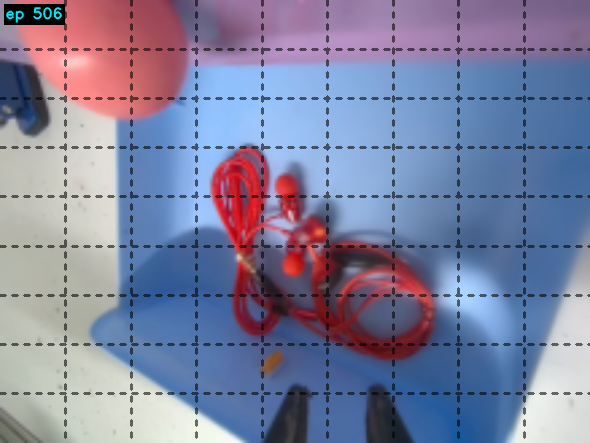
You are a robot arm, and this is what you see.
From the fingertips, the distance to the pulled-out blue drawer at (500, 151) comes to 111 millimeters.
